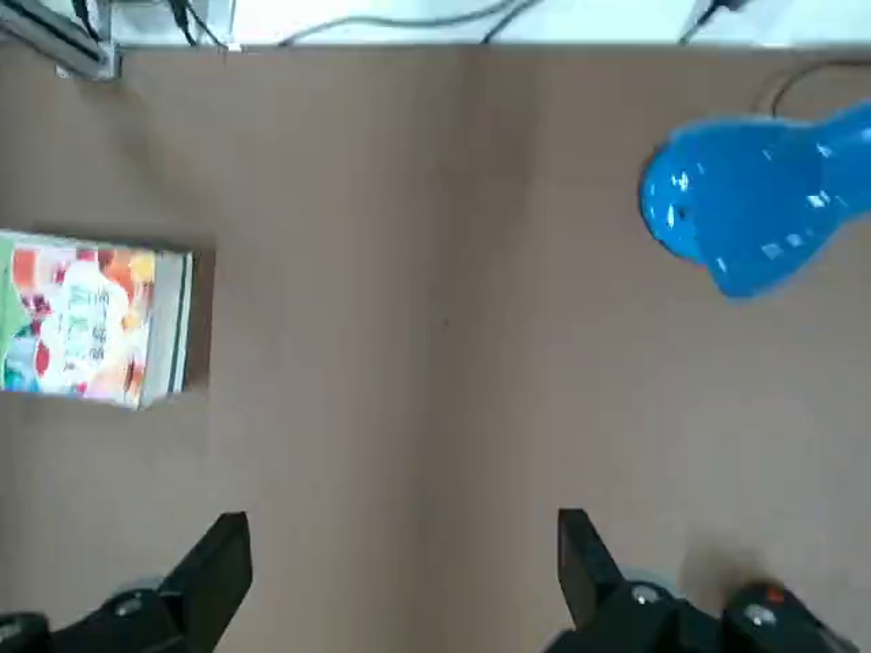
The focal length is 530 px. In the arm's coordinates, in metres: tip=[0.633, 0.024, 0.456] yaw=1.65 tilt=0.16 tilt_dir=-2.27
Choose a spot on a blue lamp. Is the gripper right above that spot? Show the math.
Blue lamp: at (745, 196)
Going straight down, the gripper lands at: (477, 375)
Error right in the picture ≈ 0.152 m
Error up in the picture ≈ 0.119 m
Picture right, in the arm's axes = (cos(yaw), sin(yaw)) = (cos(1.65), sin(1.65)) = (-0.079, 0.997)
Picture up, in the arm's axes = (-sin(yaw), cos(yaw)) = (-0.997, -0.079)
Move = error right × picture right + error up × picture up = 0.152 × (-0.079, 0.997) + 0.119 × (-0.997, -0.079) = (-0.131, 0.142) m
New position = tip + move = (0.633, 0.024) + (-0.131, 0.142) = (0.502, 0.166) m
Length of the move = √((-0.131)² + 0.142²) = 0.193 m
Lined up (within 0.02 m)? 0.193 ≥ 0.02, so no
